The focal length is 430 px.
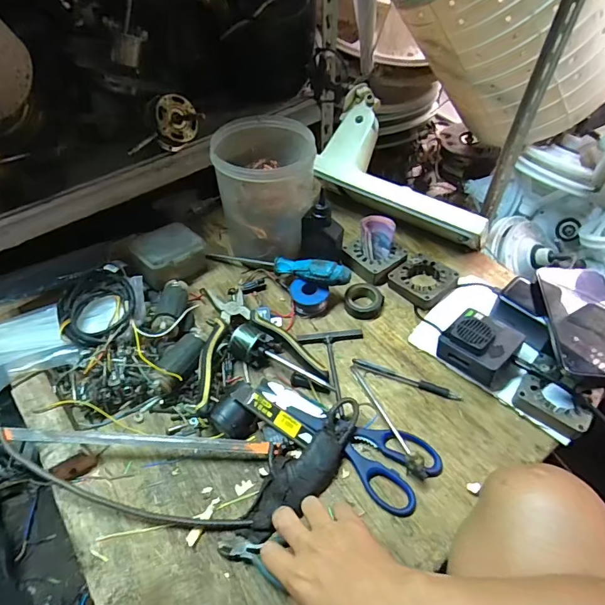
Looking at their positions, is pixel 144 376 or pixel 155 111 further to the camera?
pixel 155 111

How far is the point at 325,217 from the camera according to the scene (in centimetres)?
59.2

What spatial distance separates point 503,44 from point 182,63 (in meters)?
0.503

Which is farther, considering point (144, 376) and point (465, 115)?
point (465, 115)

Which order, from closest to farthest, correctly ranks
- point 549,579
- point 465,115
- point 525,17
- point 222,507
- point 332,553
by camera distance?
1. point 549,579
2. point 332,553
3. point 222,507
4. point 525,17
5. point 465,115

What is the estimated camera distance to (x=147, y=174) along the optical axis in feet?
2.294

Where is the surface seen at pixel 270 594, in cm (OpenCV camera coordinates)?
(-3.0, 27.3, 40.0)

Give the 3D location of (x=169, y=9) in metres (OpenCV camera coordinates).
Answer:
(-0.207, -0.457, 0.667)

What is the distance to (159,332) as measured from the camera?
0.536 m

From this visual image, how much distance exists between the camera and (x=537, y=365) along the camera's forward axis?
515mm

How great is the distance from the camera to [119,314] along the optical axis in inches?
20.90

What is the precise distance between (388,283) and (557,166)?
392mm

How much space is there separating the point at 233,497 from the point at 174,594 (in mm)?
97

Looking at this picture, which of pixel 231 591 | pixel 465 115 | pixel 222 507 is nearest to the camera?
pixel 231 591

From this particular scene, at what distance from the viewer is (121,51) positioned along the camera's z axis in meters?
0.660

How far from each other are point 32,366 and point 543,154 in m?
0.850

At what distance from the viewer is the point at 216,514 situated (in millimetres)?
444

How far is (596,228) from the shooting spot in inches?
28.04

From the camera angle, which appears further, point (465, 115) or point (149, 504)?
point (465, 115)

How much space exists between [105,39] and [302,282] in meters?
0.479

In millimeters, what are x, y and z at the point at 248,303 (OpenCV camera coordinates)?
(-78, 1, 621)

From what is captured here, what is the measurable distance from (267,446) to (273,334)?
0.144 m

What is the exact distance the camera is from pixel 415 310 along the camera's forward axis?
595 mm
